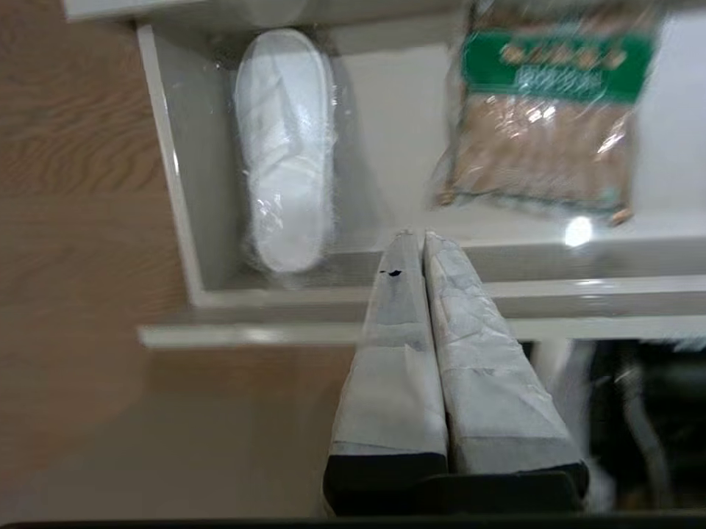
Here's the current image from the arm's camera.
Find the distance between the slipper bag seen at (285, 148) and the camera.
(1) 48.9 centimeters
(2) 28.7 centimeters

1

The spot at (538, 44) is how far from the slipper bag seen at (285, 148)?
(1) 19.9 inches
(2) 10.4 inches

2

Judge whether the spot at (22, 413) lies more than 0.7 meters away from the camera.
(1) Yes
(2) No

1

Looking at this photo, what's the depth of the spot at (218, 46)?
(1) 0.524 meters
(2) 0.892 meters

1

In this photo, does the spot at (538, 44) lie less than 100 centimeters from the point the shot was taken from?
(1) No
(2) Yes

2

